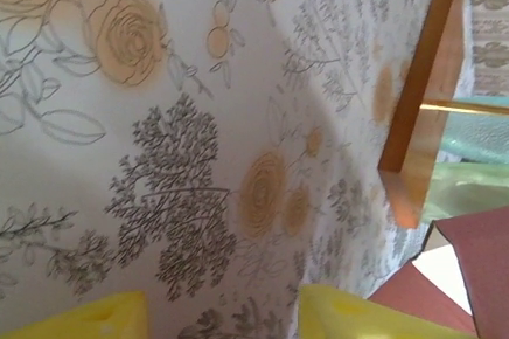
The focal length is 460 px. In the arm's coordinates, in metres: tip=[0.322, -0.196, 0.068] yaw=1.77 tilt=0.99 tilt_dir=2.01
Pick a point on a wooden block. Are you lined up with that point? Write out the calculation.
Wooden block: at (429, 85)
Going straight down, the gripper lands at: (62, 248)
Gap right in the image ≈ 0.343 m
Gap up in the image ≈ 0.008 m
Image right, in the arm's axes = (cos(yaw), sin(yaw)) = (cos(1.77), sin(1.77)) = (-0.198, 0.980)
Image up, in the arm's axes = (-sin(yaw), cos(yaw)) = (-0.980, -0.198)
Move = gap right * image right + gap up * image up = 0.343 * (-0.198, 0.980) + 0.008 * (-0.980, -0.198) = (-0.076, 0.335) m
Target = tip + move = (0.322, -0.196) + (-0.076, 0.335) = (0.246, 0.139) m
Length of the move = sqrt((-0.076)^2 + 0.335^2) = 0.344 m
Lined up (within 0.02 m)? 0.344 >= 0.02, so no
